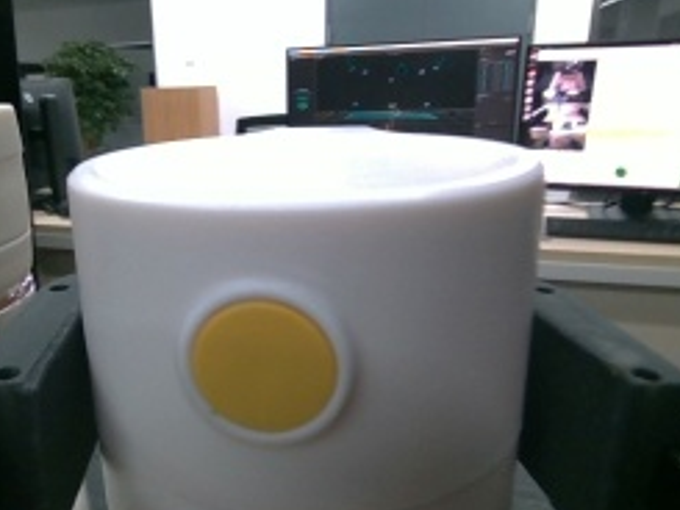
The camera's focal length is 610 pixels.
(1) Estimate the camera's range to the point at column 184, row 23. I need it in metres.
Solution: Around 3.63 m.
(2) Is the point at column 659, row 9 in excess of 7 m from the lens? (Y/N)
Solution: N.
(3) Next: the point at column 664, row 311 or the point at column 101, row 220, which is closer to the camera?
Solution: The point at column 101, row 220.
